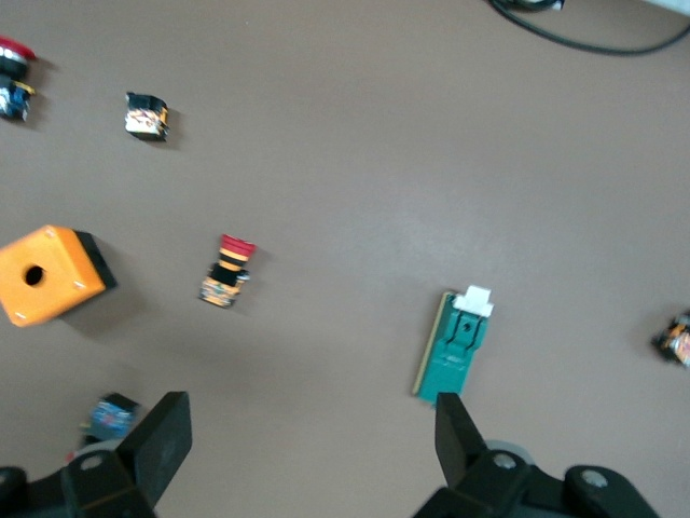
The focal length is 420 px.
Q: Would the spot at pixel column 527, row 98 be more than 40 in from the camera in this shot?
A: nope
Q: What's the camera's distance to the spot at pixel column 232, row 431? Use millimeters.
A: Its depth is about 466 mm.
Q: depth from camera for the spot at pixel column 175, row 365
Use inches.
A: I'd say 18.3 in.
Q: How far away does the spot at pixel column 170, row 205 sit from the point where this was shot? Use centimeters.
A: 47.0 cm.
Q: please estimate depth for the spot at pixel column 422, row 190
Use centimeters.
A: Roughly 47.8 cm from the viewpoint.
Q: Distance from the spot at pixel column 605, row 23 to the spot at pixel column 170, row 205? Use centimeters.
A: Estimated: 54.8 cm.
